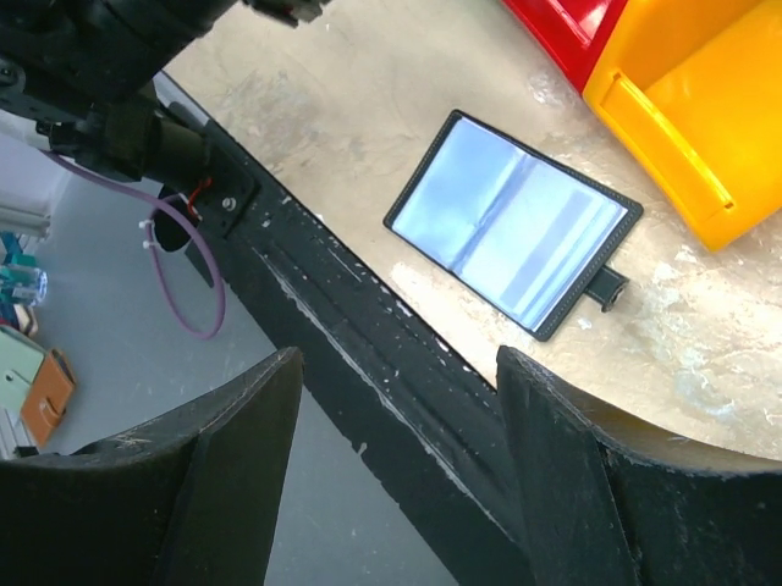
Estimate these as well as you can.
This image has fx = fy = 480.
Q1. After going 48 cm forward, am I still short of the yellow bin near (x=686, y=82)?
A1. nope

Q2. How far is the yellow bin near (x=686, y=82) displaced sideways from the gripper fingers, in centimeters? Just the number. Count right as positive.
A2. +16.9

